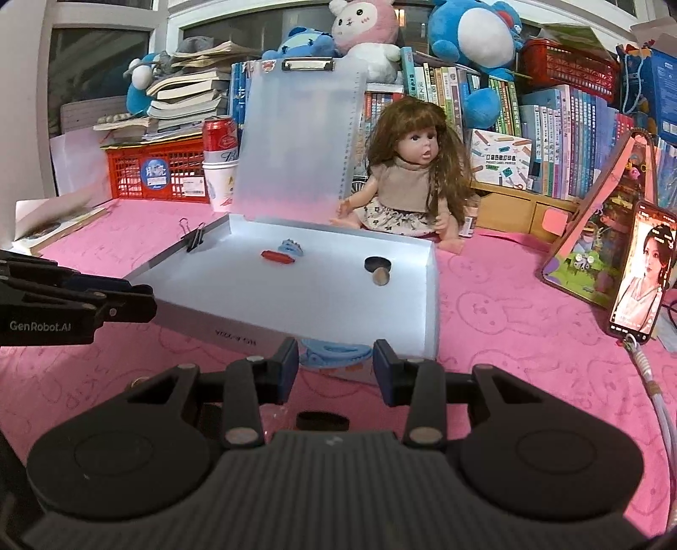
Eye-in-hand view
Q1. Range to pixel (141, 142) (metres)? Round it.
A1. Approx. 0.59m.

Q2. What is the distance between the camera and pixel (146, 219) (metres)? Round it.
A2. Approx. 0.53m.

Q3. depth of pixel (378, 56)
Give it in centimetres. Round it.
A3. Approx. 52cm.

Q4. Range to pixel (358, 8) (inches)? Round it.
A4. Approx. 20in.

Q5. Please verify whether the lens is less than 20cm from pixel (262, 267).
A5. No.

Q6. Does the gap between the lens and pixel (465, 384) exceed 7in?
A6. No.

